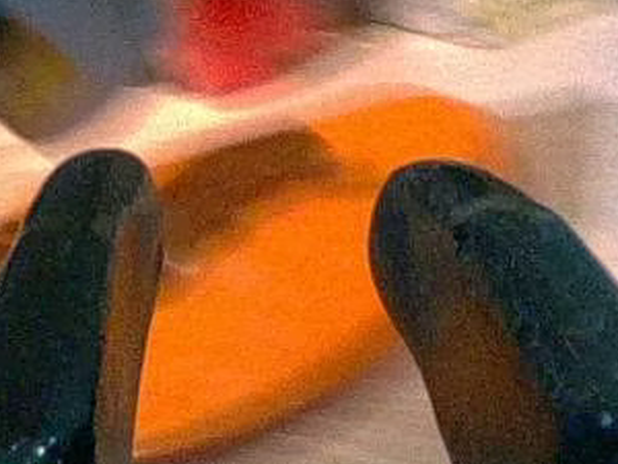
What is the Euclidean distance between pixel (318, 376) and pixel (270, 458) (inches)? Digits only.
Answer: 0.9
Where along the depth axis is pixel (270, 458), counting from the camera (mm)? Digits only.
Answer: 186
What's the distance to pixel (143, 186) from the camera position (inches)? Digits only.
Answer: 3.5
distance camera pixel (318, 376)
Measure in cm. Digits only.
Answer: 20.2
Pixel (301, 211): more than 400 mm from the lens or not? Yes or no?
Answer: No.
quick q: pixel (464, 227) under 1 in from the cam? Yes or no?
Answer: No.
